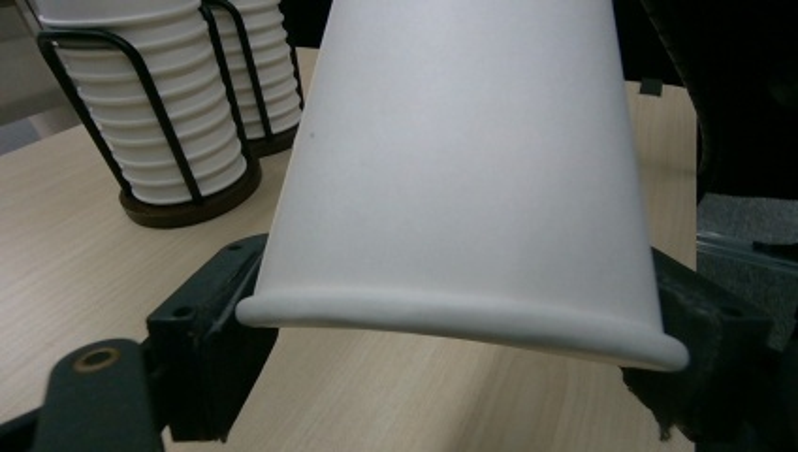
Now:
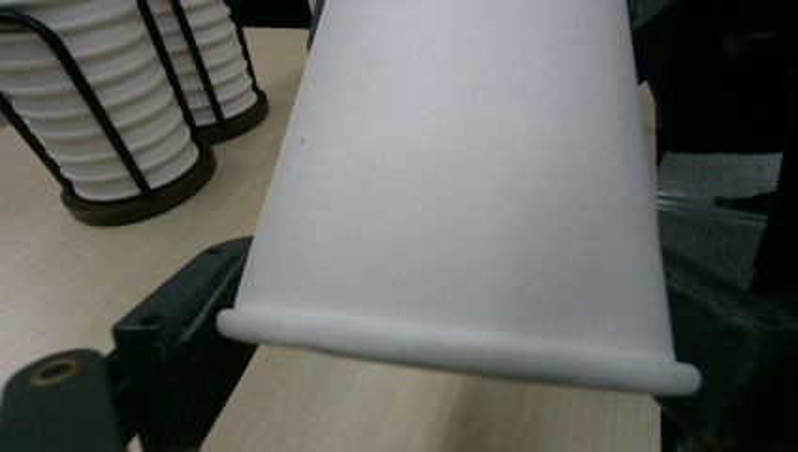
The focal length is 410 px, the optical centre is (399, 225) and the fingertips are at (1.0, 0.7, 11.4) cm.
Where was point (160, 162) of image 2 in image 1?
[213, 172]
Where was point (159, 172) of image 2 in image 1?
[210, 180]
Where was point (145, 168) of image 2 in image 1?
[199, 176]
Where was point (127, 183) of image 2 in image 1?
[181, 189]
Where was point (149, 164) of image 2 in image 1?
[203, 173]
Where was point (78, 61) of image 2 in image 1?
[153, 76]
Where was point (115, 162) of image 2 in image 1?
[173, 169]
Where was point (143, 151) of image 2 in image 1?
[199, 160]
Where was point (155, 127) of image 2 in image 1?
[212, 138]
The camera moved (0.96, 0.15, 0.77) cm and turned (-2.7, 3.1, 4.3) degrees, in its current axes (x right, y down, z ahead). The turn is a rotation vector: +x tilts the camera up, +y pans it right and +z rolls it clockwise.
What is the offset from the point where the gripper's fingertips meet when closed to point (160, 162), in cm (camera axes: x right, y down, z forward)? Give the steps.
Match in image 1: (213, 172)
Lens distortion: small
Corrected for the turn = (213, 172) rotated by (2.7, -3.1, -4.3) degrees = (180, 166)
Disparity in x = 180 - 160 = 20 px
Pixels from centre = 180 - 399 = -219 px
Depth = (focal length * move right - pixels from centre * move ahead) / disparity = (410 * 0.96 - (-219) * 0.77) / 20 = (393.6 - (-168.63)) / 20 = 562.23 / 20 = 28.1 cm
Right of the camera = (x - centre x) * depth / focal length = (160 - 399) * 28.1 / 410 = -16.4 cm
Down from the camera = (y - centre y) * depth / focal length = (162 - 225) * 28.1 / 410 = -4.3 cm
Offset = (right, down, depth) - fingertips = (-16.4, -4.3, 28.1) - (1.0, 0.7, 11.4) = (-17.4, -5.0, 16.7) cm
Between the fingers? no
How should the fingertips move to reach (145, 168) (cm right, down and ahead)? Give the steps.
Match in image 1: (199, 176)
Lens distortion: small, but the point shifts too little to triangulate reliably
Estimated depth: about 26.6 cm
Right of the camera: about -16.6 cm
Down from the camera: about -3.8 cm
Offset = (right, down, depth) - fingertips = (-16.6, -3.8, 26.6) - (1.0, 0.7, 11.4) = (-17.6, -4.5, 15.2) cm
Between the fingers? no
